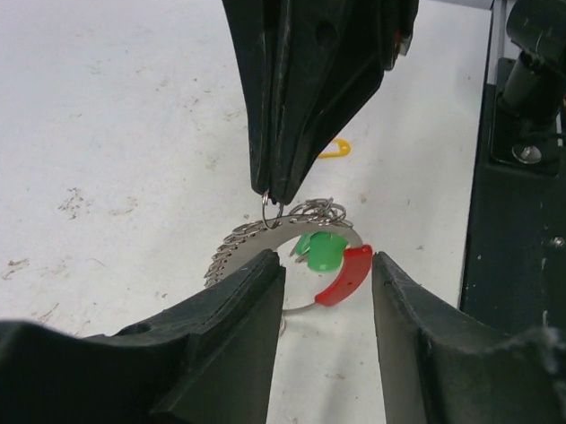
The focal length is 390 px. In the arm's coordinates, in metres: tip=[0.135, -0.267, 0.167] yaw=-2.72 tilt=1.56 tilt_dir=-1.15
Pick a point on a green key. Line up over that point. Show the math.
Green key: pixel (323, 250)
Going straight down, the gripper lands at: (319, 375)
Gap right in the image ≈ 0.000 m
Gap up in the image ≈ 0.029 m
Image right, in the arm's axes = (cos(yaw), sin(yaw)) = (cos(-2.72), sin(-2.72)) = (-0.912, -0.409)
Image up, in the arm's axes = (-sin(yaw), cos(yaw)) = (0.409, -0.912)
Move = gap right × image right + gap up × image up = 0.000 × (-0.912, -0.409) + 0.029 × (0.409, -0.912) = (0.012, -0.026) m
New position = tip + move = (0.135, -0.267) + (0.012, -0.026) = (0.147, -0.293) m
Length of the move = √(0.012² + (-0.026)²) = 0.029 m
Lined up already (within 0.02 m)? 0.029 ≥ 0.02, so no
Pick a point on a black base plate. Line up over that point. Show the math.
Black base plate: pixel (544, 263)
Going straight down, the gripper lands at: (319, 375)
Gap right in the image ≈ 0.188 m
Gap up in the image ≈ 0.095 m
Image right, in the arm's axes = (cos(yaw), sin(yaw)) = (cos(-2.72), sin(-2.72)) = (-0.912, -0.409)
Image up, in the arm's axes = (-sin(yaw), cos(yaw)) = (0.409, -0.912)
Move = gap right × image right + gap up × image up = 0.188 × (-0.912, -0.409) + 0.095 × (0.409, -0.912) = (-0.133, -0.164) m
New position = tip + move = (0.135, -0.267) + (-0.133, -0.164) = (0.002, -0.431) m
Length of the move = √((-0.133)² + (-0.164)²) = 0.211 m
Lined up already (within 0.02 m)? 0.211 ≥ 0.02, so no
